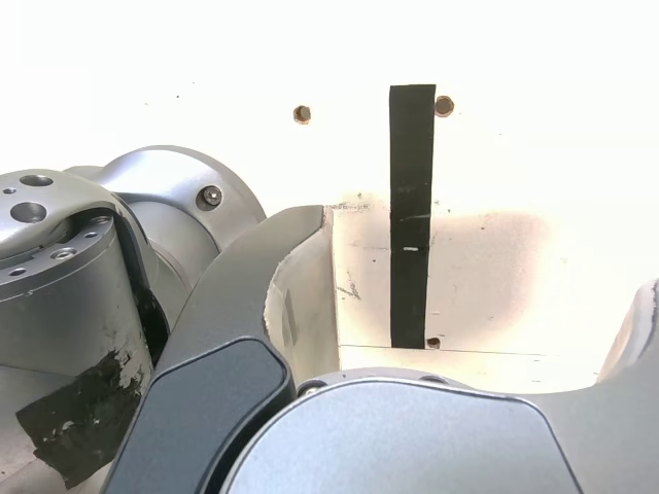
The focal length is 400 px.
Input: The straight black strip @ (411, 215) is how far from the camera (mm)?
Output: Roughly 183 mm.
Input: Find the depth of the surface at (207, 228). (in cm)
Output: Roughly 16.9 cm.
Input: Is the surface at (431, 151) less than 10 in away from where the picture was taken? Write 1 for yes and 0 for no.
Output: 1
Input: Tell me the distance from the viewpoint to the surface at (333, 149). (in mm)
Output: Roughly 176 mm.
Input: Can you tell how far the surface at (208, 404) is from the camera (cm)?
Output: Roughly 6.4 cm.
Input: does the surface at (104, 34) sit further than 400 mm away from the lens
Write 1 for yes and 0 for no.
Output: 0
